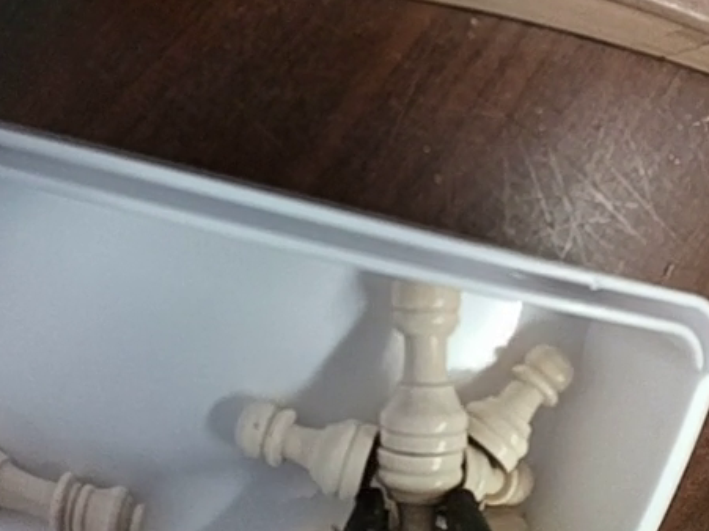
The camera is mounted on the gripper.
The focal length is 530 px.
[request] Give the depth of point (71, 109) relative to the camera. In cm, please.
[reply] About 9.7 centimeters
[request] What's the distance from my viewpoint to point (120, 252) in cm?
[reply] About 9.8 centimeters
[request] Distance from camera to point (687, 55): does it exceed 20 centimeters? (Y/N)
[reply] N
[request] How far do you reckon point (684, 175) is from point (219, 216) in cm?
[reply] About 11.4 centimeters
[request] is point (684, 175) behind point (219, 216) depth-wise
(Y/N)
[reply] Y
